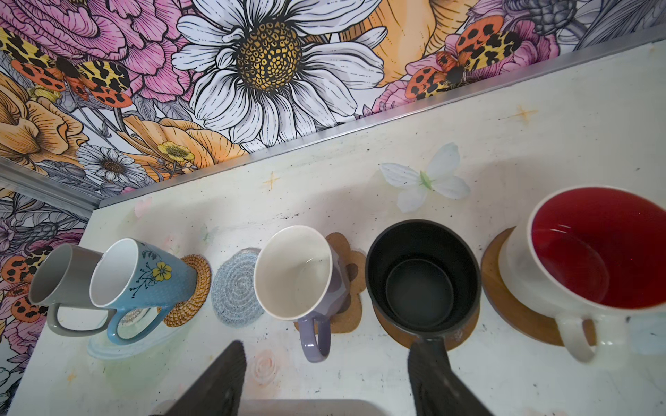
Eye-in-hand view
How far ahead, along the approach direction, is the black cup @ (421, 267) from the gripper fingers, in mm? The black cup @ (421, 267) is 147 millimeters ahead.
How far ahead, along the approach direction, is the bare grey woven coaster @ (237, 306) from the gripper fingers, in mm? The bare grey woven coaster @ (237, 306) is 189 millimeters ahead.
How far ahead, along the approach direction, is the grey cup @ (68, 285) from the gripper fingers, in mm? The grey cup @ (68, 285) is 188 millimeters ahead.
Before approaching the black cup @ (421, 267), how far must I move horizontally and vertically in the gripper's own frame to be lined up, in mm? Aligning the claw with the black cup @ (421, 267) in gripper coordinates takes 110 millimeters right and 74 millimeters down.
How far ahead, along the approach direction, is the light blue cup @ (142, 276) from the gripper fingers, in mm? The light blue cup @ (142, 276) is 171 millimeters ahead.
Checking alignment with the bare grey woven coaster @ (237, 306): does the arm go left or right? I'm going with left.
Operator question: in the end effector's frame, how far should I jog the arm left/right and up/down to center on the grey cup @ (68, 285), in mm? To center the grey cup @ (68, 285) on the tool axis, the gripper moves 347 millimeters left and 127 millimeters down.
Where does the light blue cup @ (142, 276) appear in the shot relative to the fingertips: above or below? The light blue cup @ (142, 276) appears above the fingertips in the shot.
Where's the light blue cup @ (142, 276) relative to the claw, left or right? Hmm, left.
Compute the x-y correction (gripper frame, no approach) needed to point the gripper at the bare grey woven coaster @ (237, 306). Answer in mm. In the gripper's own frame, pointing the fingers straight at the bare grey woven coaster @ (237, 306) calls for a shift of 126 millimeters left and 170 millimeters down.
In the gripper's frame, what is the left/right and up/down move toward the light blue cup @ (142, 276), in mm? Aligning the claw with the light blue cup @ (142, 276) in the tool frame takes 226 millimeters left and 101 millimeters down.
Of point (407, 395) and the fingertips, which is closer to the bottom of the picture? Point (407, 395) is closer to the bottom edge than the fingertips.
